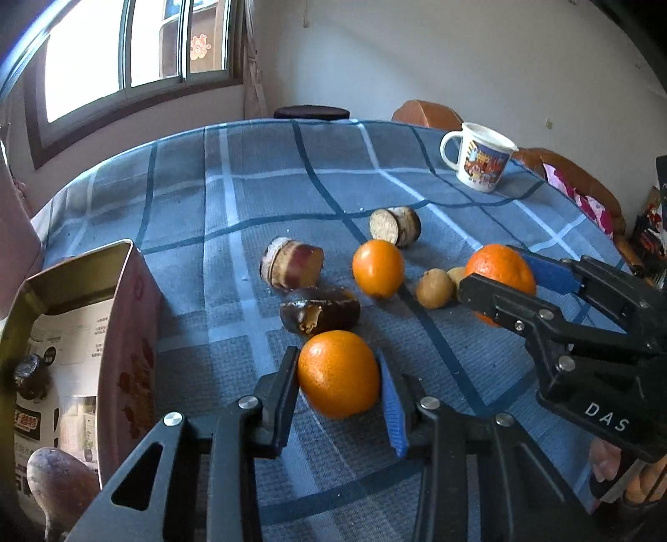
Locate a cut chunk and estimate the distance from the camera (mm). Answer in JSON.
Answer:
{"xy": [291, 267], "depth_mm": 150}

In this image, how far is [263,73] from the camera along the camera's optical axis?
5.714 feet

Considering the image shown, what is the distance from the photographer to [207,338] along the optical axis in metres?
0.14

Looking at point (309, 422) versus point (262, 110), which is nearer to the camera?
point (309, 422)

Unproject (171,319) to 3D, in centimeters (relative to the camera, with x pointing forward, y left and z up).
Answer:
(14.5, 10.9, -2.1)

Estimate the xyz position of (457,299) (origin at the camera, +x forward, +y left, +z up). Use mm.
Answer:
(173, -89, -8)

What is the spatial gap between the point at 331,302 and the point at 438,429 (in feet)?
0.25

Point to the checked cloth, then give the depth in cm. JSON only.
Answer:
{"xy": [267, 175], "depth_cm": 28.0}

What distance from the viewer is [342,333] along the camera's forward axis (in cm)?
11.1

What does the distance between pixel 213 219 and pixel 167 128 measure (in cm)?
147.7

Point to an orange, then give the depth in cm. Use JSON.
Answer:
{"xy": [337, 373], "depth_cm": 9.6}

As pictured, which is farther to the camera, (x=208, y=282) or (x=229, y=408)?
(x=208, y=282)

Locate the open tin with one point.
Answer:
[75,287]

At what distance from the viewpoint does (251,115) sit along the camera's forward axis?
185.4 centimetres

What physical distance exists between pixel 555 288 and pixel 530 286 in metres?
0.03

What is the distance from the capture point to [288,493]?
0.09 m

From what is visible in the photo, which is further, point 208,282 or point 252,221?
point 252,221

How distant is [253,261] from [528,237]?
33.4cm

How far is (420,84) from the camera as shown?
66.46 inches

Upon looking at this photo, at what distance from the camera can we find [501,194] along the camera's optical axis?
353 millimetres

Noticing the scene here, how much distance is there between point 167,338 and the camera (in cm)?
13.4
